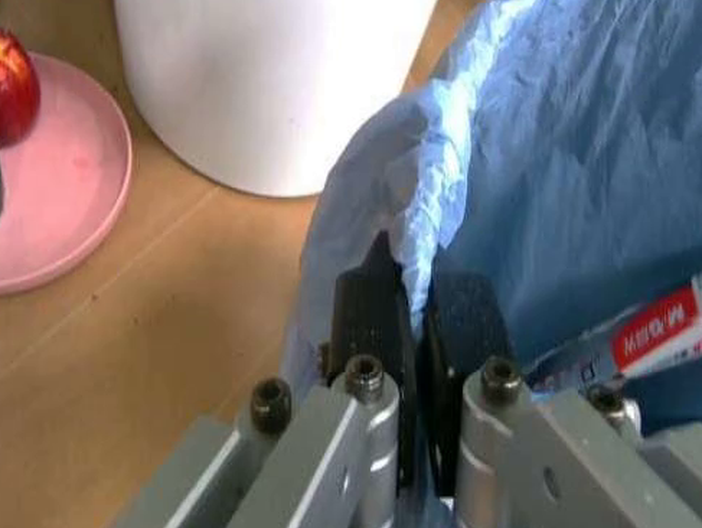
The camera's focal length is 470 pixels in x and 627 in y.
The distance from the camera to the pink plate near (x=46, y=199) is 0.462 metres.
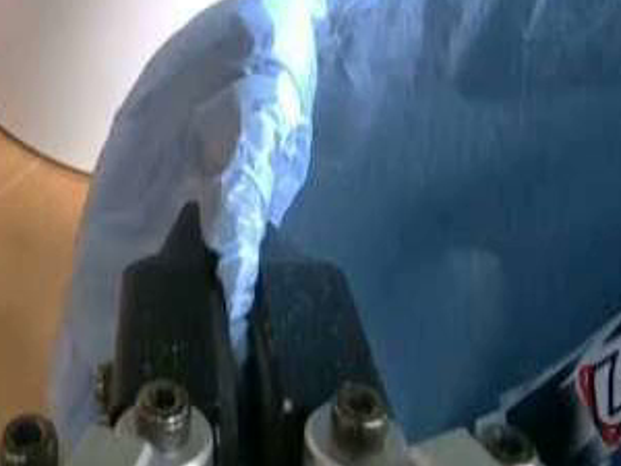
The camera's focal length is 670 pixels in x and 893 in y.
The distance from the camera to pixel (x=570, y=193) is 0.227 metres.
